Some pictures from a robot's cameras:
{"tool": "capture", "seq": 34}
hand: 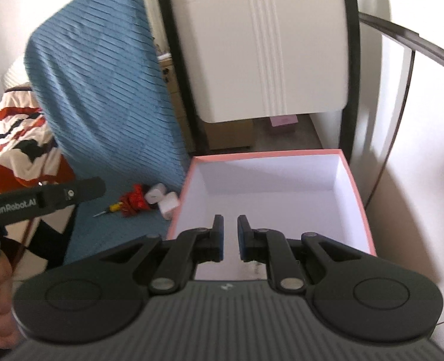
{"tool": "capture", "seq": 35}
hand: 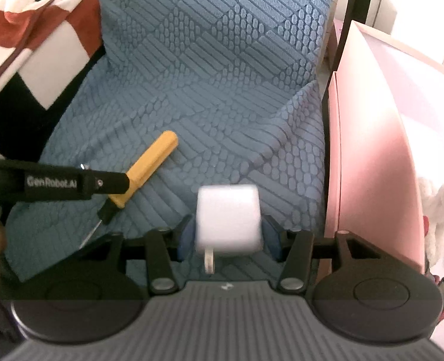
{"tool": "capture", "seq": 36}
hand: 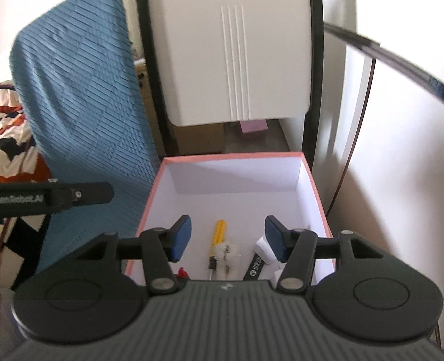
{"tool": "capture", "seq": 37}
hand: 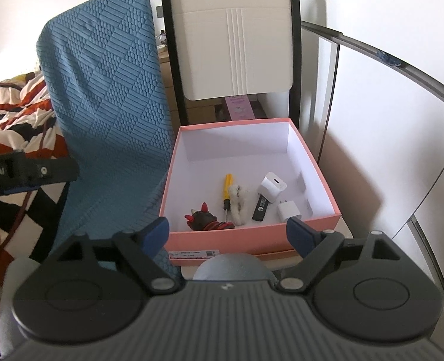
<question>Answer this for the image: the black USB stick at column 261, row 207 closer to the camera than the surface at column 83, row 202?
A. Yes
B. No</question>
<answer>A</answer>
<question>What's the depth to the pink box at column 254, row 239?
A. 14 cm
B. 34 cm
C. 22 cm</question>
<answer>B</answer>
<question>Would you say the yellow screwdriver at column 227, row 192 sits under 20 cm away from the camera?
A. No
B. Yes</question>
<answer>A</answer>
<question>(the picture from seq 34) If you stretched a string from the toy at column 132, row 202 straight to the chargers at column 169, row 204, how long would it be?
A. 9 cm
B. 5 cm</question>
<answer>A</answer>
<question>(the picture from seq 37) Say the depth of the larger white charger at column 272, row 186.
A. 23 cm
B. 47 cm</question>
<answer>B</answer>
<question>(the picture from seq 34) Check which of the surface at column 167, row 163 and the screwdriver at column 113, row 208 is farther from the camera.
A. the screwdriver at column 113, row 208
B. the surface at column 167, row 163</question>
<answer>A</answer>
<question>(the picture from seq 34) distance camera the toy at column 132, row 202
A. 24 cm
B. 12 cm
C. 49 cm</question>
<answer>C</answer>
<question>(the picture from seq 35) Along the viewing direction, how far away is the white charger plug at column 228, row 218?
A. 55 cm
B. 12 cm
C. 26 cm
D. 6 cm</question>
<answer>B</answer>
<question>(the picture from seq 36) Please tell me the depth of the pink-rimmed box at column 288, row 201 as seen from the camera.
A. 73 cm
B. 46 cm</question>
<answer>B</answer>
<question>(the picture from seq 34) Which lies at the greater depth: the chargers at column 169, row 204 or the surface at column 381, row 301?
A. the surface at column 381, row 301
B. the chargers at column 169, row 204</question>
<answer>B</answer>
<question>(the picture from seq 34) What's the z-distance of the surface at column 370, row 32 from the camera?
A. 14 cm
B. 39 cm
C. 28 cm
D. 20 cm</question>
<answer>C</answer>
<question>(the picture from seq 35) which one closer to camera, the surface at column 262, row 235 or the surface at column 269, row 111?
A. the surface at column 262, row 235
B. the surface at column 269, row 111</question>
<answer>A</answer>
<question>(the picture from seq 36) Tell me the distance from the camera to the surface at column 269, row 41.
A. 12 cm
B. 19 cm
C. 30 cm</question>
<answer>C</answer>
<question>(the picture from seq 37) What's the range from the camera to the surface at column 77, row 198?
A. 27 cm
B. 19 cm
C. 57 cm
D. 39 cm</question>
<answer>C</answer>
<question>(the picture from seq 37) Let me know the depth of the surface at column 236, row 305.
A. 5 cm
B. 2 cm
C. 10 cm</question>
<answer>A</answer>
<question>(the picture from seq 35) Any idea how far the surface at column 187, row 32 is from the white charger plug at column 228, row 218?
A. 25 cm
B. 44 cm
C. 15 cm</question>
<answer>A</answer>
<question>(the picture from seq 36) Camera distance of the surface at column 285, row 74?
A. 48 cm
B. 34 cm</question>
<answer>B</answer>
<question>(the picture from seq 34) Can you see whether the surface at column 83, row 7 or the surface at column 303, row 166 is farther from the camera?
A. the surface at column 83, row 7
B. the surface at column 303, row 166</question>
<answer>B</answer>
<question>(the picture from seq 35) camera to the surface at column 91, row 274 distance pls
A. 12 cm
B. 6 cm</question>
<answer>B</answer>
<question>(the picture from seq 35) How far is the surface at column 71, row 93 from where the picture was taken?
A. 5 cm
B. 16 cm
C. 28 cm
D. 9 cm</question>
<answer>C</answer>
